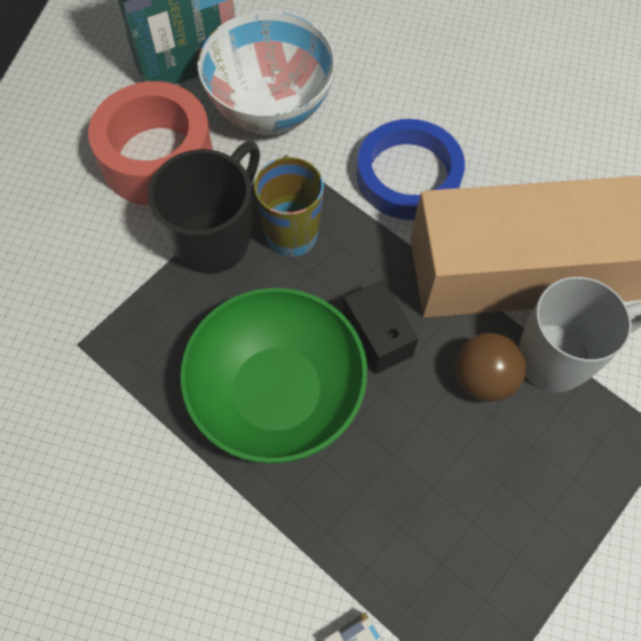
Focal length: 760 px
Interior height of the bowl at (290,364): 4.2 cm
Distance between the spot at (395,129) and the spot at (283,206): 13.6 cm
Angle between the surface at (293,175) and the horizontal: 87°
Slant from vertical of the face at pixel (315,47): 17°
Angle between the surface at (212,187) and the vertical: 7°
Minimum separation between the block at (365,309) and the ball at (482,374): 3.5 cm
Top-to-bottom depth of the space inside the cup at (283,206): 7.5 cm
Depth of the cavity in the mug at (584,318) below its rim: 7.9 cm
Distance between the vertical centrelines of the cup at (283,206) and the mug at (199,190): 7.5 cm
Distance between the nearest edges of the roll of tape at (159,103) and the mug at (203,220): 1.5 cm
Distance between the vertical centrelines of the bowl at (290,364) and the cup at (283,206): 15.5 cm
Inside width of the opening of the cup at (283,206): 5.5 cm
